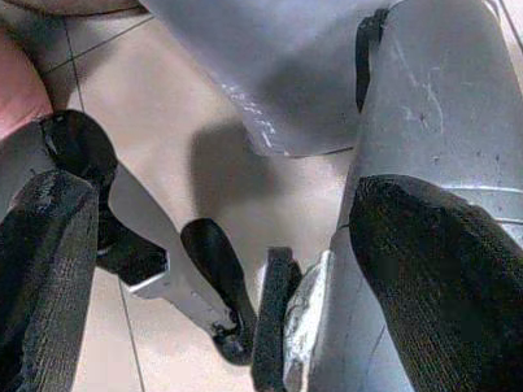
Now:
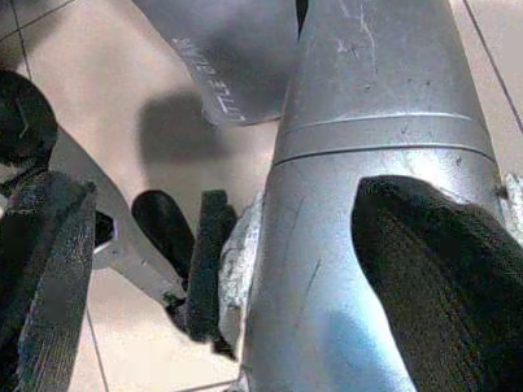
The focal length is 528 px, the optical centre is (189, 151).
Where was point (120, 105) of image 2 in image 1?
[168, 137]
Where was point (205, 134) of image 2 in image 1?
[251, 169]
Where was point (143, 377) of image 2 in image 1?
out of view
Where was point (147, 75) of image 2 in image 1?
[195, 109]
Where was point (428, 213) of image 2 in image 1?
on the gripper
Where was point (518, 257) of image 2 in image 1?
on the gripper
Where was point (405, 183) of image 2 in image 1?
on the gripper
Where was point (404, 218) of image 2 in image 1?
on the gripper
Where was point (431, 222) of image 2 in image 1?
on the gripper
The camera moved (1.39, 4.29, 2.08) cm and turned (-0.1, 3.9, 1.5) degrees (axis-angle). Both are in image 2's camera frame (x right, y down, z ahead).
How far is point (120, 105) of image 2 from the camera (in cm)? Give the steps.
In image 1: (168, 137)
Lens distortion: small
Corrected for the turn = (168, 137) rotated by (0.1, -3.9, -1.5) degrees = (131, 137)
Shift in y = 137 − 105 = 32 px
Pixels from centre = 137 − 151 = -14 px
Depth = (focal length × move down − pixels from centre × move ahead) / shift = (528 × 4.29 − (-14) × 2.08) / 32 = (2265.12 − (-29.12)) / 32 = 2294.24 / 32 = 71.7 cm
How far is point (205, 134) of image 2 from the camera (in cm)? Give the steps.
In image 1: (251, 169)
Lens distortion: small
Corrected for the turn = (251, 169) rotated by (0.1, -3.9, -1.5) degrees = (215, 167)
Shift in y = 167 − 134 = 33 px
Pixels from centre = 167 − 151 = 16 px
Depth = (focal length × move down − pixels from centre × move ahead) / shift = (528 × 4.29 − 16 × 2.08) / 33 = (2265.12 − 33.28) / 33 = 2231.84 / 33 = 67.6 cm
